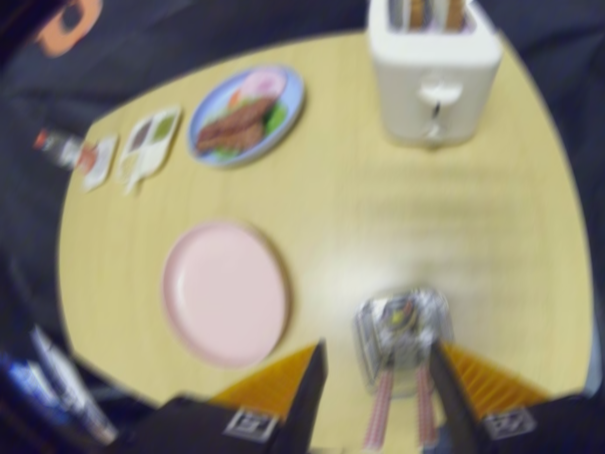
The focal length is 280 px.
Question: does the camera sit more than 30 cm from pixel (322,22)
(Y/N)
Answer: Y.

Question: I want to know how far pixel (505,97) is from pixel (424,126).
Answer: 19.2 cm.

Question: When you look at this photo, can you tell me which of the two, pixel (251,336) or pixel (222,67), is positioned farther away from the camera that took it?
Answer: Pixel (222,67).

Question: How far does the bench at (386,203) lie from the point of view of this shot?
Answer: 32.8 cm.

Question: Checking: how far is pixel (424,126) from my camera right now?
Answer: 27.8 cm.

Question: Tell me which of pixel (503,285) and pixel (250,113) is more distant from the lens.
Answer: Pixel (250,113).

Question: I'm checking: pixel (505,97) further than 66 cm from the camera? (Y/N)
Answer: N.

